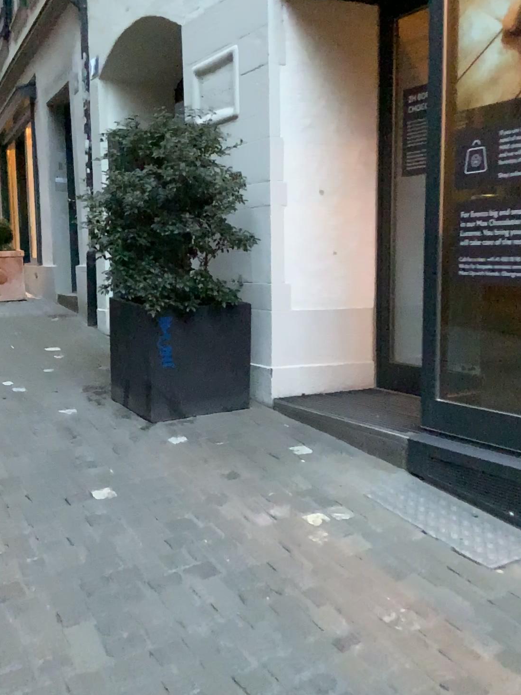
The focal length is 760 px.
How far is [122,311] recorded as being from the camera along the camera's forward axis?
423cm

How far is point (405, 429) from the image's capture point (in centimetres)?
349

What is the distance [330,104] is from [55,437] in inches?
92.3

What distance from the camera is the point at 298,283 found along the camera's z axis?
14.1 feet

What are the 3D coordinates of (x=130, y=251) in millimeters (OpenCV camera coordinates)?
(-683, -504, 3964)

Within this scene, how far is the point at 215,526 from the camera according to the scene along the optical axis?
277 cm

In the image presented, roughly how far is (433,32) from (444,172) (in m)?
0.58

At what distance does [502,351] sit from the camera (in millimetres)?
2983

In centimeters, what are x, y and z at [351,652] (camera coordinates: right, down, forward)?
(25, 82, 205)

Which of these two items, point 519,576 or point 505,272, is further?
point 505,272

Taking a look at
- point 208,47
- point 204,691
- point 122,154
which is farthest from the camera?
point 208,47

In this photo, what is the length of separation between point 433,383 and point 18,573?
182 cm

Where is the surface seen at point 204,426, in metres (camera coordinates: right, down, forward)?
(-0.28, 0.40, 3.90)

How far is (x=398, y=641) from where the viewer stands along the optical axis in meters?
2.09

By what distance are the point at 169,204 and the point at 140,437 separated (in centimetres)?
120

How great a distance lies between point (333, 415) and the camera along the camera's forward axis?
387 cm

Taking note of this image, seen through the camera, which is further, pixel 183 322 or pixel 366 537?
pixel 183 322

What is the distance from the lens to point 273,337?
427 centimetres

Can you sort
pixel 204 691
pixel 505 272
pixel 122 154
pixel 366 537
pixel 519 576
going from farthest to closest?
pixel 122 154 → pixel 505 272 → pixel 366 537 → pixel 519 576 → pixel 204 691

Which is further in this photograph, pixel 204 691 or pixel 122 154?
pixel 122 154

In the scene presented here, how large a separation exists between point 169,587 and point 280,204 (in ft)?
7.99

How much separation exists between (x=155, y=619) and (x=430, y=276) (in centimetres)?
179

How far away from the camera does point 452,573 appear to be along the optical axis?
2451 mm
